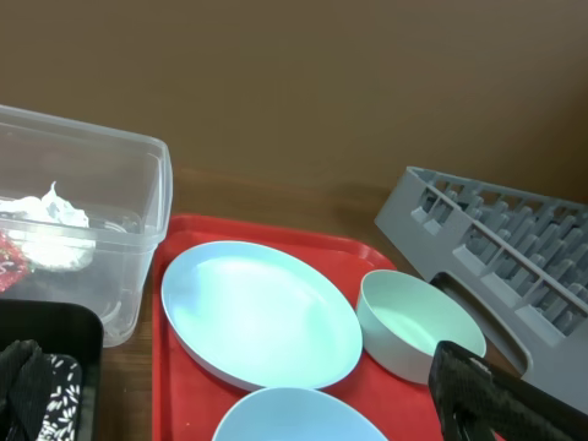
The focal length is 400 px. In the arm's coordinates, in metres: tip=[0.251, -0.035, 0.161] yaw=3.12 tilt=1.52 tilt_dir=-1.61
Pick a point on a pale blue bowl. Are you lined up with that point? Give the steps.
Pale blue bowl: at (282, 414)
Going straight down, the gripper lands: below the image
Error right in the image ~ 0.070 m
Error up in the image ~ 0.094 m
Image right, in the arm's axes = (cos(yaw), sin(yaw)) = (cos(3.12), sin(3.12)) = (-1.000, 0.022)
Image up, in the arm's axes = (-sin(yaw), cos(yaw)) = (-0.022, -1.000)
Move = error right * image right + error up * image up = 0.070 * (-1.000, 0.022) + 0.094 * (-0.022, -1.000) = (-0.072, -0.092) m
New position = tip + move = (0.251, -0.035) + (-0.072, -0.092) = (0.179, -0.127) m
Length of the move = sqrt((-0.072)**2 + (-0.092)**2) = 0.117 m
Lined up (within 0.02 m)? 0.117 >= 0.02, so no
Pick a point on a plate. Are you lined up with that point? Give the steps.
Plate: at (262, 319)
Going straight down, the gripper lands: below the image
Error right in the image ~ 0.071 m
Error up in the image ~ 0.211 m
Image right, in the arm's axes = (cos(yaw), sin(yaw)) = (cos(3.12), sin(3.12)) = (-1.000, 0.022)
Image up, in the arm's axes = (-sin(yaw), cos(yaw)) = (-0.022, -1.000)
Move = error right * image right + error up * image up = 0.071 * (-1.000, 0.022) + 0.211 * (-0.022, -1.000) = (-0.076, -0.209) m
New position = tip + move = (0.251, -0.035) + (-0.076, -0.209) = (0.175, -0.244) m
Length of the move = sqrt((-0.076)**2 + (-0.209)**2) = 0.222 m
Lined up (within 0.02 m)? 0.222 >= 0.02, so no
